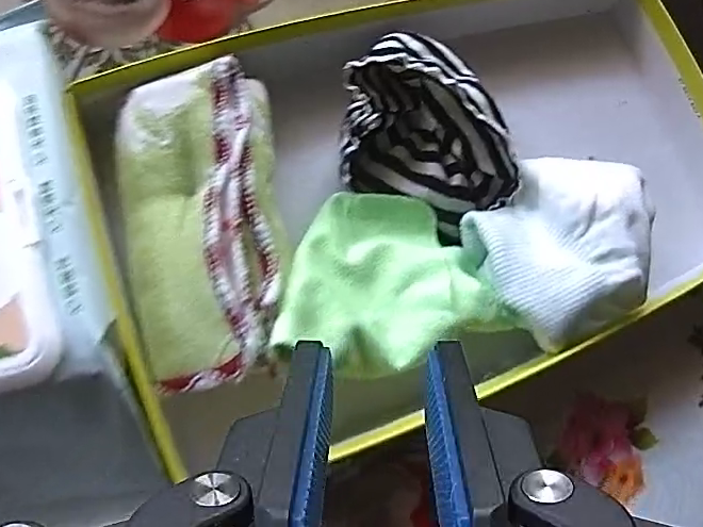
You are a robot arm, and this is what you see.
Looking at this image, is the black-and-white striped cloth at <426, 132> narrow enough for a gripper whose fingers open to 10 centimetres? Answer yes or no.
Yes
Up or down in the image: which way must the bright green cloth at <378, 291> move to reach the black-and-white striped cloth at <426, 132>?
Up
